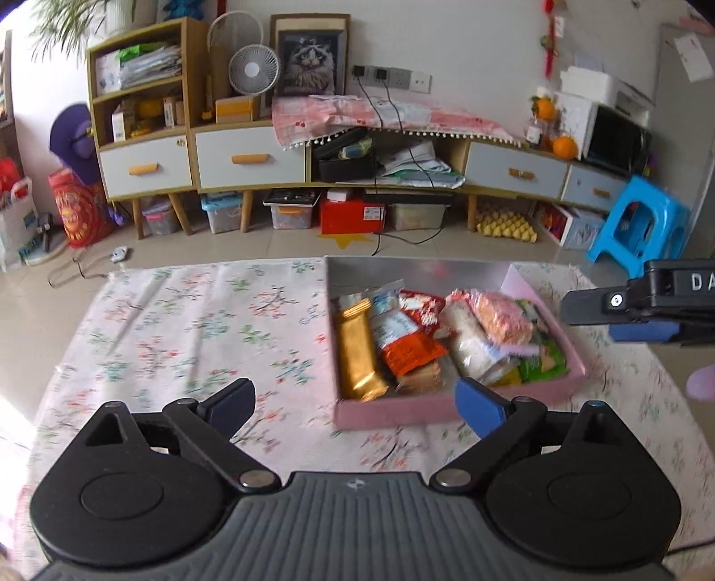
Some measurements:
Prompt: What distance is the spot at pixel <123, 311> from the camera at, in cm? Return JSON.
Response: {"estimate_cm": 34.0}

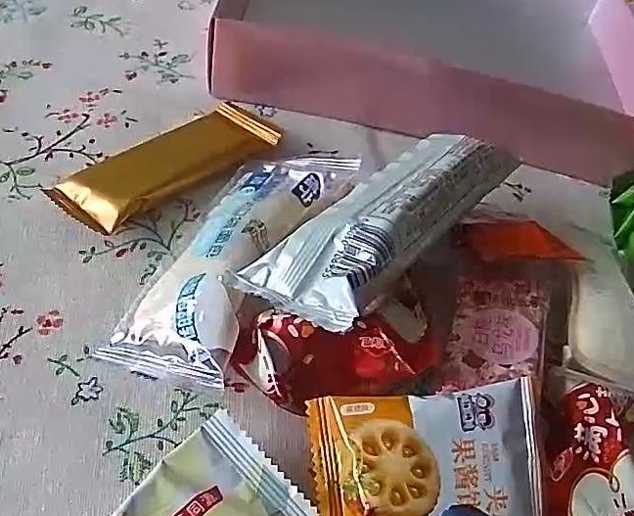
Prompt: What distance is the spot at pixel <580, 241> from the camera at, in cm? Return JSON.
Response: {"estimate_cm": 31.4}

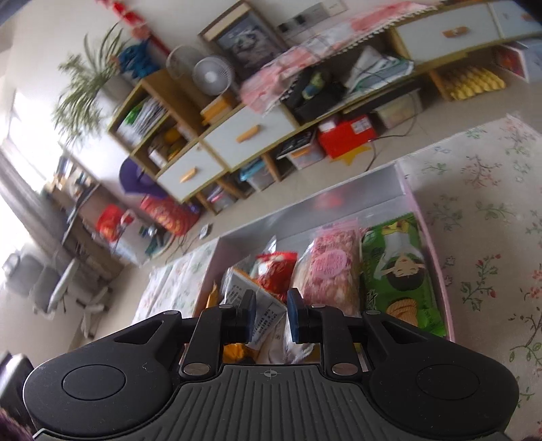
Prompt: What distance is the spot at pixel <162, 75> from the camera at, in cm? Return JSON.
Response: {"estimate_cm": 93.1}

